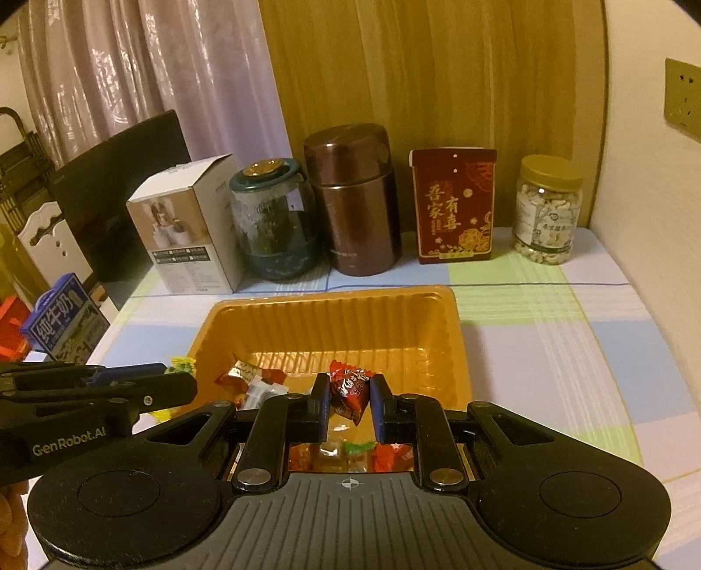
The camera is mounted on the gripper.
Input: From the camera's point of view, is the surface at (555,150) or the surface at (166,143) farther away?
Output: surface at (166,143)
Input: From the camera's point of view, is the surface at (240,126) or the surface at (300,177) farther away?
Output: surface at (240,126)
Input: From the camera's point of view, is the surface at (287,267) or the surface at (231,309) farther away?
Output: surface at (287,267)
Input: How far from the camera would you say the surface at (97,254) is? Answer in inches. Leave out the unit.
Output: 28.1
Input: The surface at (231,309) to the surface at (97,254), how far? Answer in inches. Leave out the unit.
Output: 27.1
